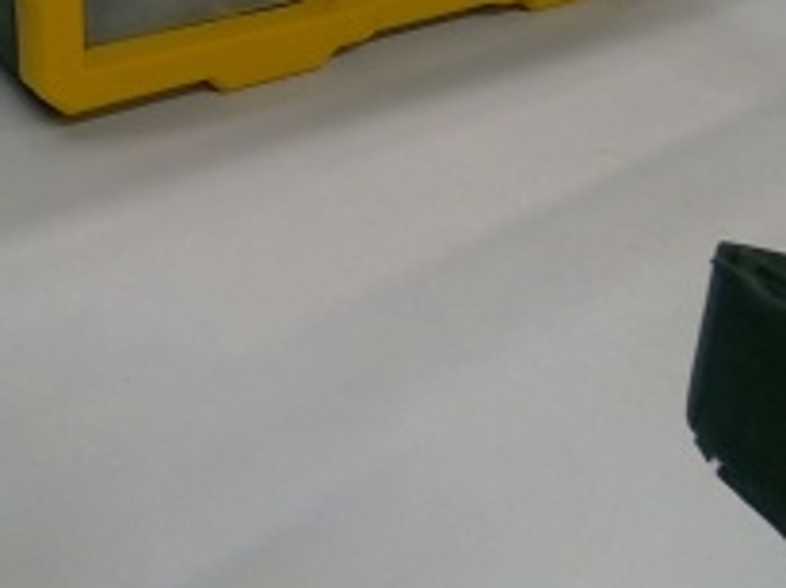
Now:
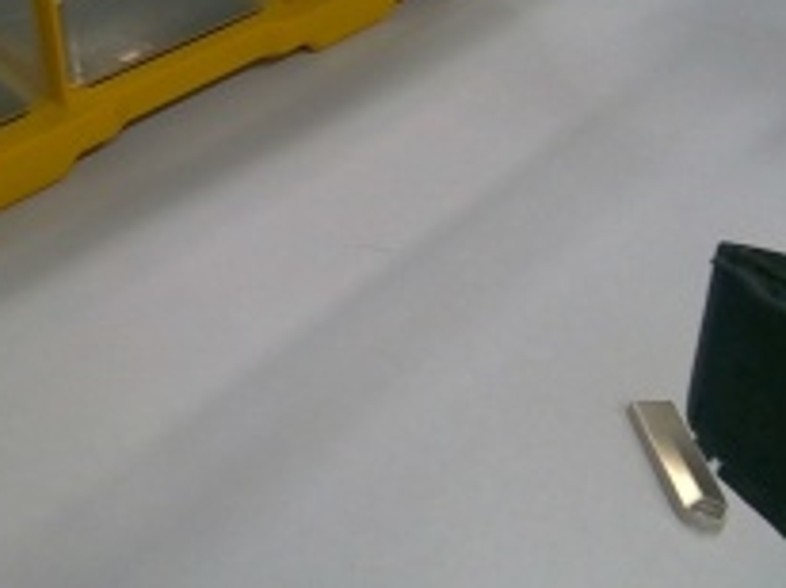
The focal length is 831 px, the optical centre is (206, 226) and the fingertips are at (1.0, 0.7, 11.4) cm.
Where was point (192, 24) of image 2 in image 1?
out of view
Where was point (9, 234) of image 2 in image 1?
[274, 101]
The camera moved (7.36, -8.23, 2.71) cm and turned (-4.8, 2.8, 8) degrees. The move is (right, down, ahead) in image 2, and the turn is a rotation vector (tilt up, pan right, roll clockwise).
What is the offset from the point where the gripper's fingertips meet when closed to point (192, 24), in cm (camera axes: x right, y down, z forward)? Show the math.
In image 1: out of view, so can't triangulate
Estimated depth ≈ 34.3 cm
Right of the camera = (x − centre x) × depth ÷ focal length = (192 − 206) × 34.3 ÷ 831 = -0.6 cm
Down from the camera = (y − centre y) × depth ÷ focal length = (24 − 226) × 34.3 ÷ 831 = -8.3 cm
From the fingertips = (right, down, depth) − fingertips = (-0.6, -8.3, 34.3) − (1.0, 0.7, 11.4) = (-1.6, -9.0, 22.9) cm
Between the fingers? no
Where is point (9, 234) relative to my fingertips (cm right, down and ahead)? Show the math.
In image 1: (274, 101)
Lens distortion: small
Without the rotation = (274, 101) rotated by (4.8, -2.8, -8) degrees = (211, 24)
Shift in y = 24 − 234 = -210 px
Pixels from centre = 24 − 226 = -202 px
Depth = (focal length × move down − pixels from centre × move ahead) ÷ shift = (831 × (-8.23) − (-202) × 2.71) ÷ (-210) = (-6839.13 − (-547.42)) ÷ (-210) = -6291.71 ÷ (-210) = 30.0 cm
Right of the camera = (x − centre x) × depth ÷ focal length = (9 − 206) × 30.0 ÷ 831 = -7.1 cm
Down from the camera = (y − centre y) × depth ÷ focal length = (234 − 226) × 30.0 ÷ 831 = 0.3 cm
From the fingertips = (right, down, depth) − fingertips = (-7.1, 0.3, 30.0) − (1.0, 0.7, 11.4) = (-8.1, -0.4, 18.6) cm
Between the fingers? no
